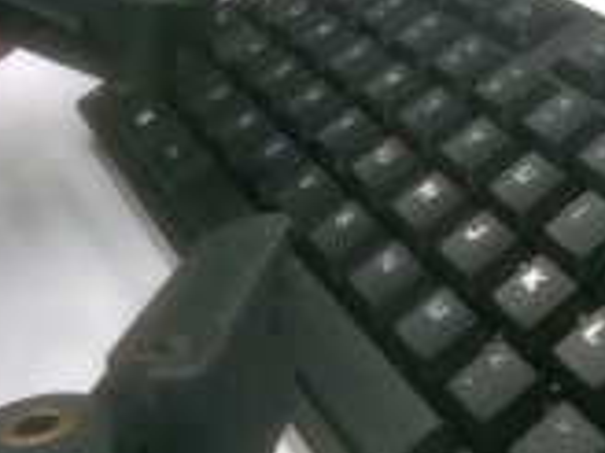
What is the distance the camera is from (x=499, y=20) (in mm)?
216

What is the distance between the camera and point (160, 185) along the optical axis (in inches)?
9.30

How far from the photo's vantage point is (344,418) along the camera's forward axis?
162mm

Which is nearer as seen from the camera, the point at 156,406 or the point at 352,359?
the point at 156,406

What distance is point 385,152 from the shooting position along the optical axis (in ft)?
0.664

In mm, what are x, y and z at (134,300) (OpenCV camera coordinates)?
(-46, 21, 235)

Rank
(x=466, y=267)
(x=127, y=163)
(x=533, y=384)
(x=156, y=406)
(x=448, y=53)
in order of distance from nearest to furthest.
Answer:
(x=156, y=406)
(x=533, y=384)
(x=466, y=267)
(x=448, y=53)
(x=127, y=163)

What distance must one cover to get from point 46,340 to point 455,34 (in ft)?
0.471

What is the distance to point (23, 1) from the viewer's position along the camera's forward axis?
18.3cm

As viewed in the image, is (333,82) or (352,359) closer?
(352,359)

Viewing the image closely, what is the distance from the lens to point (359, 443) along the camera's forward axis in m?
0.157

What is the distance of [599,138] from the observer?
0.182 meters

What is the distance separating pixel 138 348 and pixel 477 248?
11.2 cm

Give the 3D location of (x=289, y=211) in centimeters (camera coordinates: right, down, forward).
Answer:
(-0.2, -0.4, 20.4)

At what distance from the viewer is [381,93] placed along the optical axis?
21.7cm

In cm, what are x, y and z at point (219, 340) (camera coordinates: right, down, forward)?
(-0.7, 1.0, 7.3)

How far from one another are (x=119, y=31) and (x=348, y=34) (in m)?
0.081

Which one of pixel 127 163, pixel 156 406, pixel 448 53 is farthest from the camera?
pixel 127 163

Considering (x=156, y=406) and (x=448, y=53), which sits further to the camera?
(x=448, y=53)

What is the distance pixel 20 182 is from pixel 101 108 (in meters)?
0.043

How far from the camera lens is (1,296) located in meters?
0.258

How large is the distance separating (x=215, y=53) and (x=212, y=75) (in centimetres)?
1.3

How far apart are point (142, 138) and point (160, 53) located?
0.068 m
